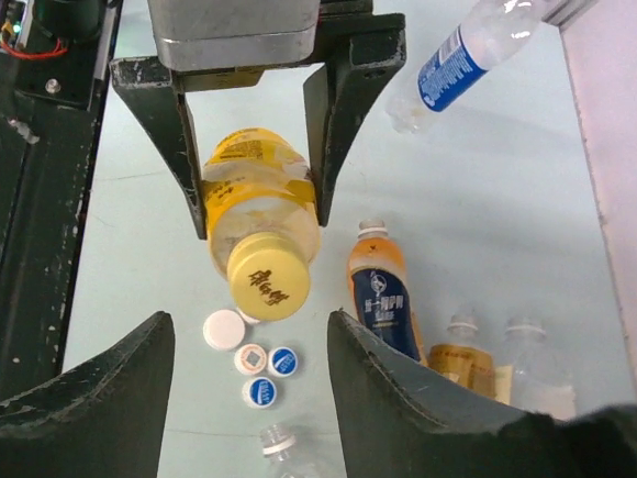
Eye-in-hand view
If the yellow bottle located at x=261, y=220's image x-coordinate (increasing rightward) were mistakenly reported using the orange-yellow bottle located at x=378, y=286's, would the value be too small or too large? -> too large
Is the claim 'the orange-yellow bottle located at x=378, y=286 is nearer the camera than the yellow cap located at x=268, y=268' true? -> no
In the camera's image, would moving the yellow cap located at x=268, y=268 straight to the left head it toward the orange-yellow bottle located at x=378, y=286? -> no
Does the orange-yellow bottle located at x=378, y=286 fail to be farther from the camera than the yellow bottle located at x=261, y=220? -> no
